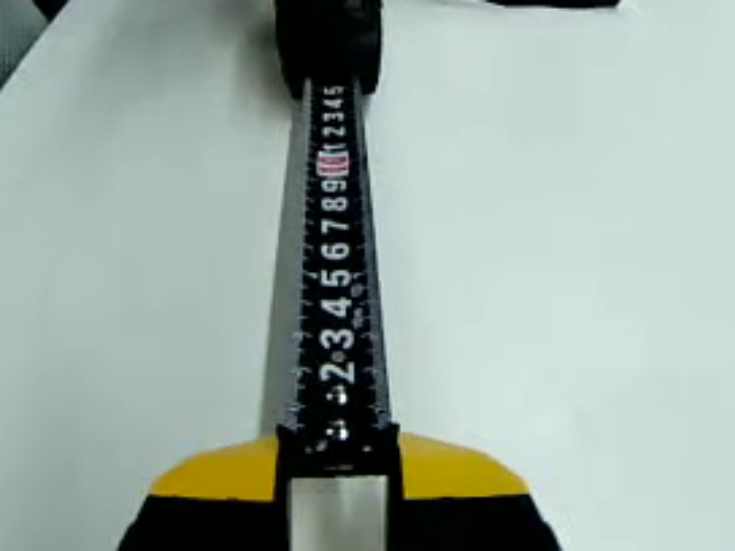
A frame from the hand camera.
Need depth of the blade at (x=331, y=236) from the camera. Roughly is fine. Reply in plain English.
Seen from the camera, the blade at (x=331, y=236) lies at a depth of 17cm.
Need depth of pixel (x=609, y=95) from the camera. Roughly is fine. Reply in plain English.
Seen from the camera, pixel (x=609, y=95) lies at a depth of 25cm.
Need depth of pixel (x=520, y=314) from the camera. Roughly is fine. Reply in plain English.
Seen from the camera, pixel (x=520, y=314) lies at a depth of 18cm.
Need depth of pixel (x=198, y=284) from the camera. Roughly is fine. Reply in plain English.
Seen from the camera, pixel (x=198, y=284) lies at a depth of 19cm.
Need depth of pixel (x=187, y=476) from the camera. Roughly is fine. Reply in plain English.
Seen from the camera, pixel (x=187, y=476) lies at a depth of 9cm.
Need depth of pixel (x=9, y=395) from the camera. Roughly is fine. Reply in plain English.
Seen from the camera, pixel (x=9, y=395) lies at a depth of 16cm.
